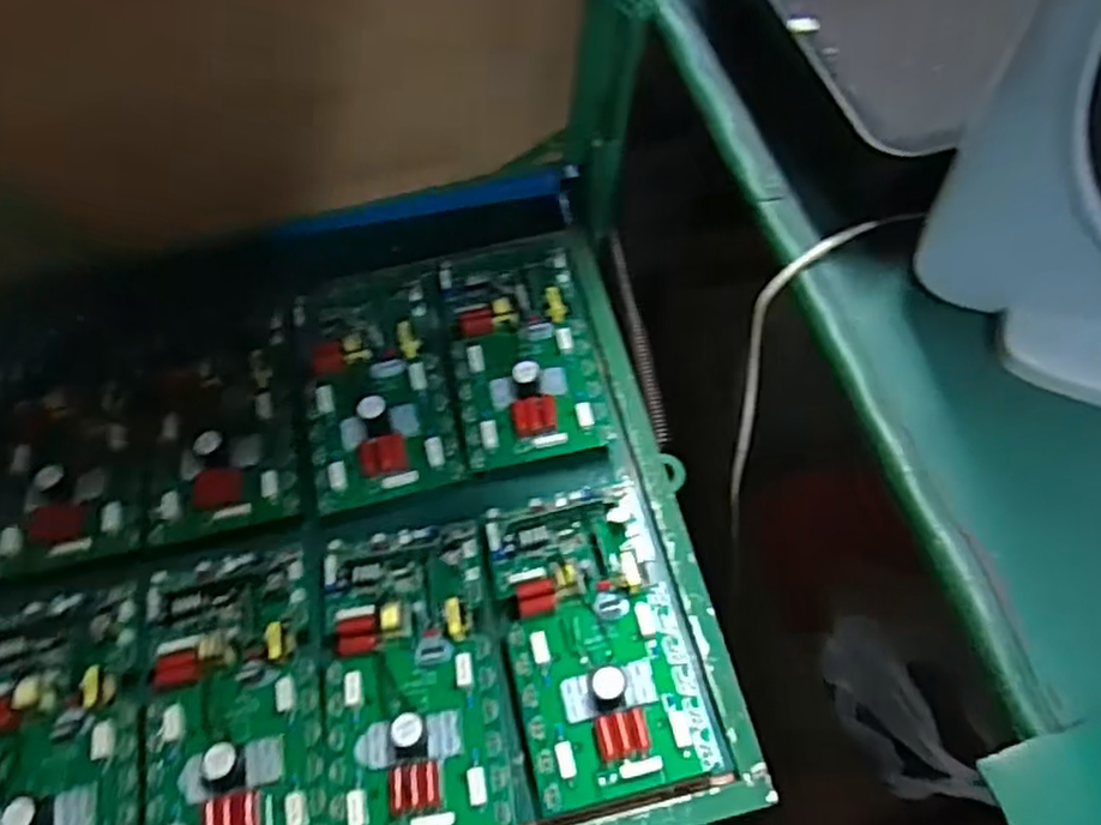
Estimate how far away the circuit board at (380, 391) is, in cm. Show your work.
Opposite edges: (352, 277), (392, 499)
Real span: about 20.4 cm
Span in the image = sqrt((392 - 352)^2 + (499 - 277)^2) = 226 px
Focal length: about 830 px
Depth = focal length * real span / span in the image = 830 * 20.4 / 226 = 74.9 cm
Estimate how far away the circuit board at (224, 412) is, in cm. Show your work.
Opposite edges: (253, 317), (253, 525)
Real span: about 18.4 cm
Span in the image = 525 - 317 = 208 px
Depth = focal length * real span / span in the image = 830 * 18.4 / 208 = 73.4 cm
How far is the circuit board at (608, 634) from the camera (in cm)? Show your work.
Opposite edges: (549, 498), (642, 803)
Real span: about 23.8 cm
Span in the image = sqrt((642 - 549)^2 + (803 - 498)^2) = 319 px
Depth = focal length * real span / span in the image = 830 * 23.8 / 319 = 61.9 cm
